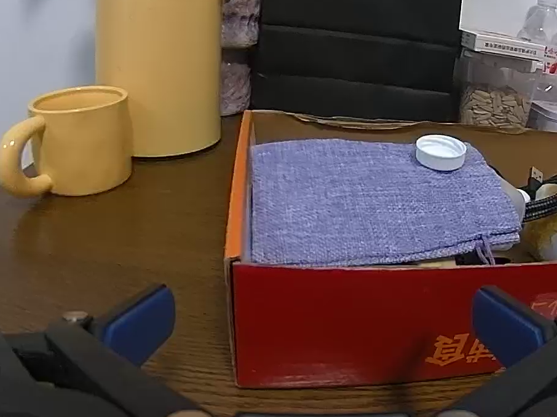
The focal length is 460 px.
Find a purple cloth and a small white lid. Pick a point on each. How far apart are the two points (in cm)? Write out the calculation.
Purple cloth: at (329, 202), depth ≈ 23.8 cm
Small white lid: at (438, 151), depth ≈ 26.0 cm
Gap in the image plane ≈ 7.0 cm
Depth gap = 26.0 − 23.8 = 2.2 cm
Straight-line distance = √(gap in the image plane² + depth gap²) = √(7.0² + 2.2²) = 7.3 cm
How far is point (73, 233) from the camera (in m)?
0.30
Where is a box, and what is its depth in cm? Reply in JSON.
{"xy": [305, 327], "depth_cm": 17.8}
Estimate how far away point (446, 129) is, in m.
0.39
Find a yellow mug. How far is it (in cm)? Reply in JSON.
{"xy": [79, 135], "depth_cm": 33.4}
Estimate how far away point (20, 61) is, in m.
0.68
